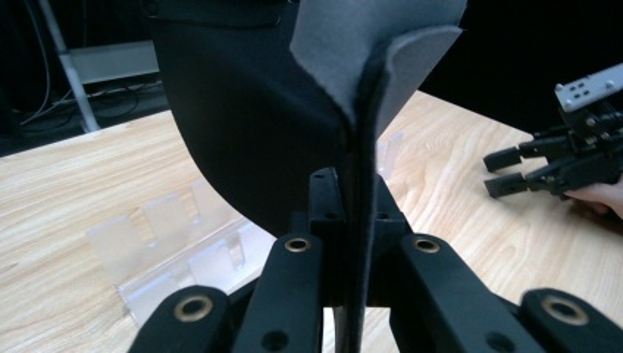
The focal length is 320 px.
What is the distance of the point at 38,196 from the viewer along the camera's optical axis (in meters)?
0.32

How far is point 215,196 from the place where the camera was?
0.27 meters

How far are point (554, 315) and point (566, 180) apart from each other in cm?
34.5

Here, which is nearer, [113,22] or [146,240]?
[146,240]

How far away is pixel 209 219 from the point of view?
279mm

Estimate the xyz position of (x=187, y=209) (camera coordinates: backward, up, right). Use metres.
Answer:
(-0.269, -0.027, -0.106)

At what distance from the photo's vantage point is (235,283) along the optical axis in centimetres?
25.0

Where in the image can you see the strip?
[366,111]

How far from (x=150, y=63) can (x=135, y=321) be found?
1.73m

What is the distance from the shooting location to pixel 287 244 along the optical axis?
0.242 feet

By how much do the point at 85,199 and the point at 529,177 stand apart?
1.532ft

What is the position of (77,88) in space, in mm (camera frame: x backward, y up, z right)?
(-1374, 391, -1030)

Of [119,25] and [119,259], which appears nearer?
[119,259]

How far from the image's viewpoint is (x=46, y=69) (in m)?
1.38

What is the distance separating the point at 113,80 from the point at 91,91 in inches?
4.61

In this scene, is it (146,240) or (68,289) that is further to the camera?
(146,240)

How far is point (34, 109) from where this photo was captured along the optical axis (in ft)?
4.64

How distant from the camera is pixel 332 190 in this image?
9.8 centimetres
